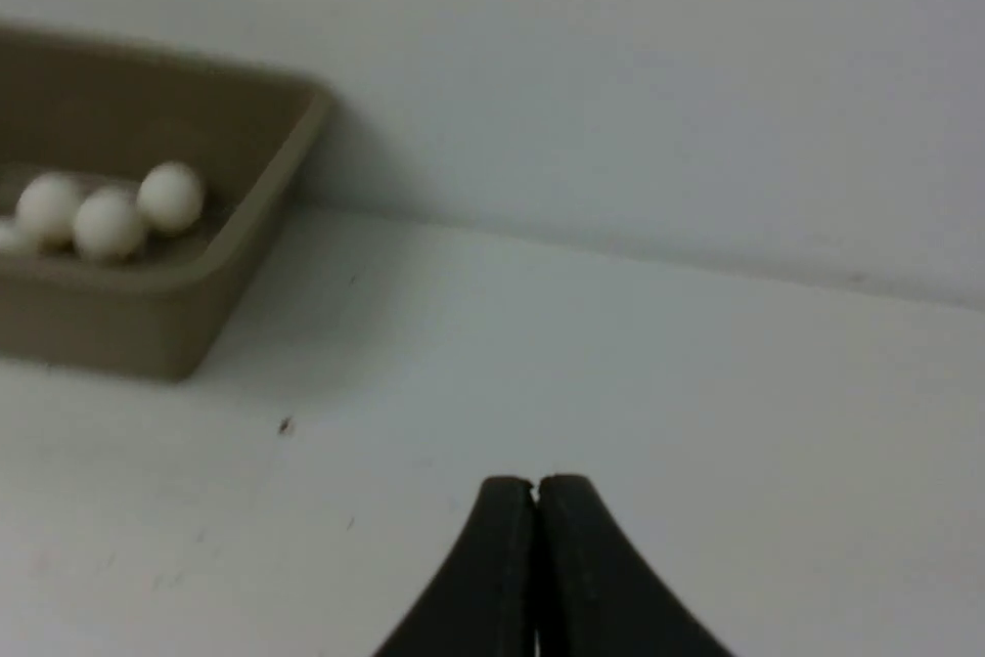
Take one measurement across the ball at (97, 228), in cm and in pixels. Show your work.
Physical size ≈ 4.1 cm
Opposite edges: (74, 239), (138, 212)
Size in pixels = √((138 - 74)² + (239 - 212)²) = 69 px
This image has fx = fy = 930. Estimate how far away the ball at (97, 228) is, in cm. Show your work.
Distance = focal length × physical size / size in pixels = 930 × 4.1 / 69 = 55.3 cm
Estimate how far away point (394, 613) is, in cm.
42.1
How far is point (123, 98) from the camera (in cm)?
62.3
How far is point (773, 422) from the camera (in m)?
0.54
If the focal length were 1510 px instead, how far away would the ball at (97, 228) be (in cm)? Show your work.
Distance = focal length × physical size / size in pixels = 1510 × 4.1 / 69 = 89.7 cm
